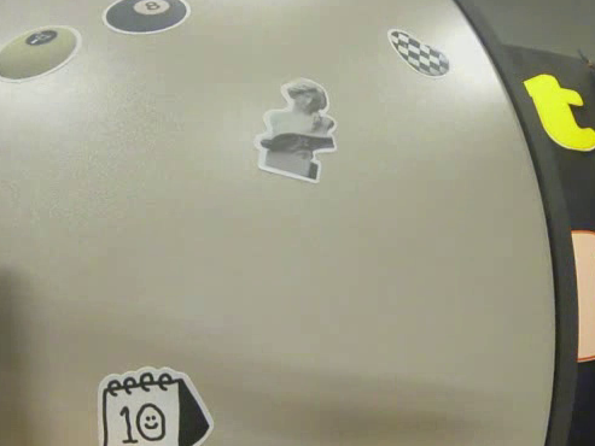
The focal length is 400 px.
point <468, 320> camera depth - 17.7 cm.
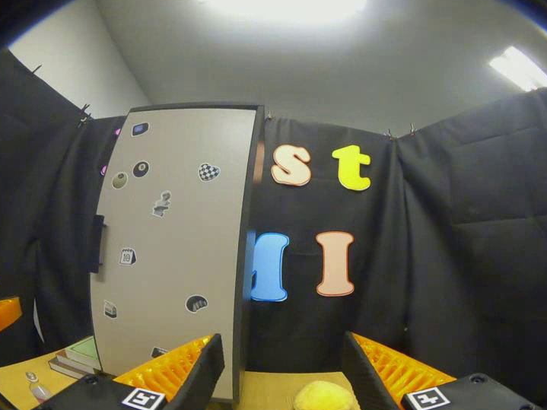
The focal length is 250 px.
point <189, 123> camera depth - 58.8 cm.
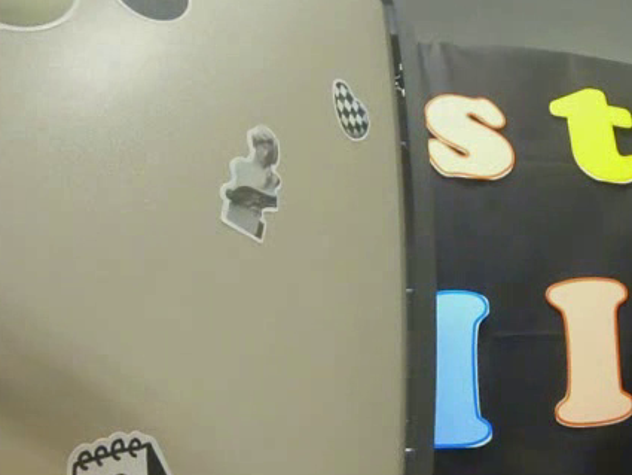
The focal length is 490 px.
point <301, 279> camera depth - 23.6 cm.
